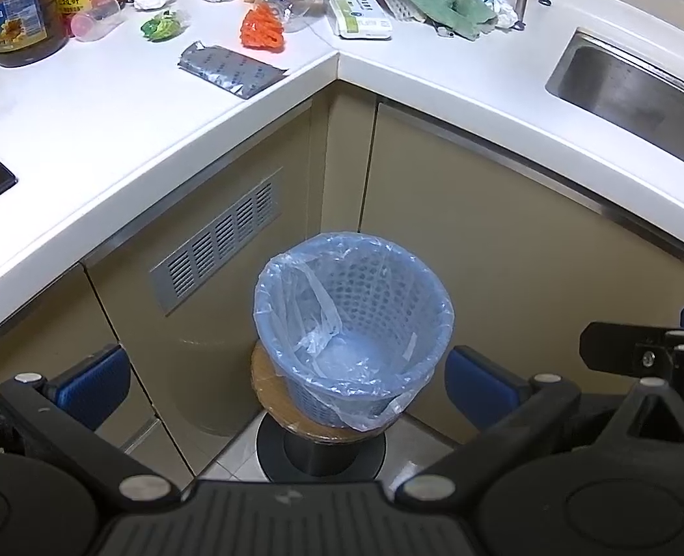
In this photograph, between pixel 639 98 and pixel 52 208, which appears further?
pixel 639 98

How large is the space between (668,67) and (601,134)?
471 mm

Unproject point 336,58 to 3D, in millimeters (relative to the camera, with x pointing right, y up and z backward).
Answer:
(-2, 263, -543)

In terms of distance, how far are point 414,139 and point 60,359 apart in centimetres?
47.9

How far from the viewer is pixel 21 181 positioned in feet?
1.16

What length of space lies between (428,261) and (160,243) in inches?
15.70

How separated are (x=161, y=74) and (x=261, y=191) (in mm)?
189

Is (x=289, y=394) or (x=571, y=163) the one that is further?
(x=289, y=394)

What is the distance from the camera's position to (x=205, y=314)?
0.62 meters

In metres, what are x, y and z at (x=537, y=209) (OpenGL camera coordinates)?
(0.237, 0.078, -0.547)

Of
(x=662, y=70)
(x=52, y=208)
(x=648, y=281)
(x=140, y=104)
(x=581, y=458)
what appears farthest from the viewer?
(x=662, y=70)

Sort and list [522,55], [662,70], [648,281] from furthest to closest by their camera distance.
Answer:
[662,70]
[522,55]
[648,281]

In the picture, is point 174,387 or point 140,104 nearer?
point 140,104

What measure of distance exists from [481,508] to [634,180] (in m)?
0.49

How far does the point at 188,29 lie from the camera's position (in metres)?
0.57

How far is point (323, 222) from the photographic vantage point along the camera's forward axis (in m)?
0.81

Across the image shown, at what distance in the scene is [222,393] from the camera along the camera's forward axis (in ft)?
2.63

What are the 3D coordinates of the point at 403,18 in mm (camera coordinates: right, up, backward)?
(97, 370, -625)

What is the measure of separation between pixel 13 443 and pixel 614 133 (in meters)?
0.60

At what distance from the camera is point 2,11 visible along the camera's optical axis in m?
0.42

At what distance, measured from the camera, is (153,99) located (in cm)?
44.9

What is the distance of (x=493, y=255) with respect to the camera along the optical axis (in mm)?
635

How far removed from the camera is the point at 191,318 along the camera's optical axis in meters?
0.59
